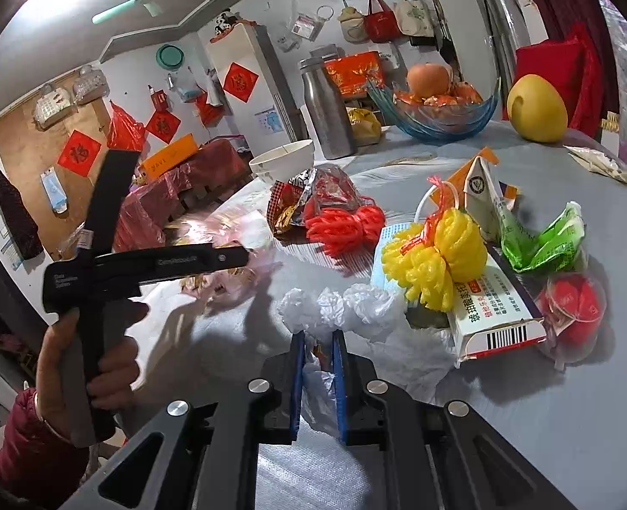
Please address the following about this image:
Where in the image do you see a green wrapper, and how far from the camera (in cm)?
(544, 243), 10.7 cm

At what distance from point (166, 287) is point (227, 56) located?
8.102ft

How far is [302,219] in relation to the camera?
226mm

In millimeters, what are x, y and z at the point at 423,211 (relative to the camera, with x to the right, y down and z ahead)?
(78, -32, 174)

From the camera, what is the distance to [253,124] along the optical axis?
225.2 centimetres

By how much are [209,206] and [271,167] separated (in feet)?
4.209

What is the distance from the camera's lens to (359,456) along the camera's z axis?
9.1 centimetres

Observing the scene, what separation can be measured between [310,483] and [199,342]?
0.469ft

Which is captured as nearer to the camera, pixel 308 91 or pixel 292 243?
pixel 292 243

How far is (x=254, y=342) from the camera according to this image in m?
0.174

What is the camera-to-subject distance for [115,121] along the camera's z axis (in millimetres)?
1574

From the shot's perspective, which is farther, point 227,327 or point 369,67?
point 369,67

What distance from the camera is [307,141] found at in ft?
1.397

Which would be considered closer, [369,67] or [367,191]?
[367,191]

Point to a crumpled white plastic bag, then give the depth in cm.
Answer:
[342, 307], 11.6 cm

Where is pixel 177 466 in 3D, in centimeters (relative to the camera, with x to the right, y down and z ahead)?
(-3.2, 4.9, 4.0)

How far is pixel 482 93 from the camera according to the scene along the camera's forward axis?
1.395 metres

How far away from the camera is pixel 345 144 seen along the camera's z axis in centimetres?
46.0

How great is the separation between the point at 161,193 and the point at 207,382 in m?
1.458

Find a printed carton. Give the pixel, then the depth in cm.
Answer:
(497, 316), 8.4 cm

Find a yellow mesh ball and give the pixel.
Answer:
(437, 256)
